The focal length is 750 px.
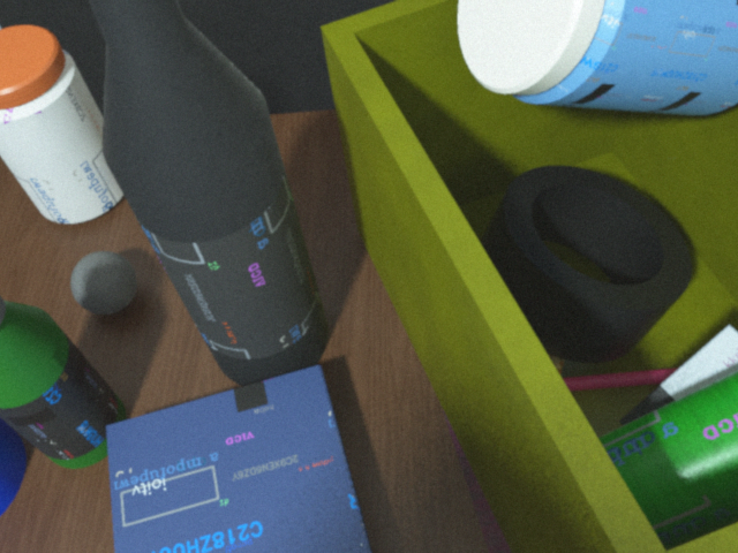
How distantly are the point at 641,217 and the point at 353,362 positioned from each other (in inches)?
7.44

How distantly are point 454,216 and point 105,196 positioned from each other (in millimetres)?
332

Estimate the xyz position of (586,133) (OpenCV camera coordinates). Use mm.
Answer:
(145, -96, 513)

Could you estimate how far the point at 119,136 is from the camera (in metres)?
0.305

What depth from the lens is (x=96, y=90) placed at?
997 mm

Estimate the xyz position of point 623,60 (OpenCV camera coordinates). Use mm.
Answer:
(101, -86, 307)

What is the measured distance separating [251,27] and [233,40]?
33mm

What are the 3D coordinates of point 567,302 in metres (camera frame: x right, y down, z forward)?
(0.101, 0.013, 0.389)

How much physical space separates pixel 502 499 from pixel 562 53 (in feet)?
0.681

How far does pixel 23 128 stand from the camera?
47.2 centimetres

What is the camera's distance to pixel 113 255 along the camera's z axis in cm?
48.9

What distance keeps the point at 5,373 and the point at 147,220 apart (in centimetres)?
10.8

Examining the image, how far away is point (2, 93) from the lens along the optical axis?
1.485 feet

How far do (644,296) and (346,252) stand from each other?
0.655ft

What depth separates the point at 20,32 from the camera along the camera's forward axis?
1.591 feet

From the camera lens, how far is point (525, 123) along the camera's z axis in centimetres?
48.3

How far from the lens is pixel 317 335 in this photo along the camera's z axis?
0.454 meters

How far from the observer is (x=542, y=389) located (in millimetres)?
260
